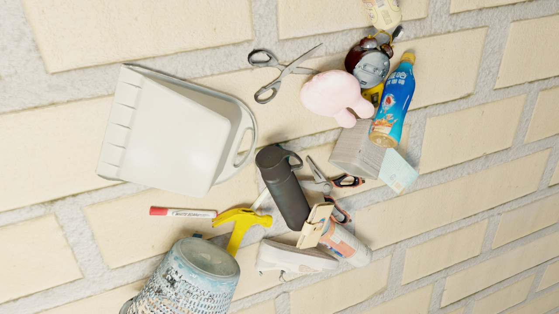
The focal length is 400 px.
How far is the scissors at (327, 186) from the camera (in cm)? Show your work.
Opposite edges: (306, 158), (364, 183)
Real size parallel to the image plane: about 15.2 cm
Size in the image = sqrt((364 - 306)^2 + (183 - 158)^2) = 63 px
Distance = focal length * real size / size in the image = 400 * 15.2 / 63 = 96.5 cm
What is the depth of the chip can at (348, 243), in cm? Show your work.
Opposite edges: (325, 231), (370, 262)
Real size parallel to the image plane: about 14.4 cm
Size in the image = sqrt((370 - 325)^2 + (262 - 231)^2) = 55 px
Distance = focal length * real size / size in the image = 400 * 14.4 / 55 = 104.7 cm
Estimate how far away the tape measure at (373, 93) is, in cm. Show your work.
Opposite edges: (376, 84), (376, 107)
Real size parallel to the image plane: about 5.1 cm
Size in the image = 107 - 84 = 23 px
Distance = focal length * real size / size in the image = 400 * 5.1 / 23 = 88.7 cm
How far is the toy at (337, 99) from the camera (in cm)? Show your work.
Opposite edges: (318, 73), (352, 127)
Real size parallel to the image plane: about 13.1 cm
Size in the image = sqrt((352 - 318)^2 + (127 - 73)^2) = 64 px
Distance = focal length * real size / size in the image = 400 * 13.1 / 64 = 81.9 cm
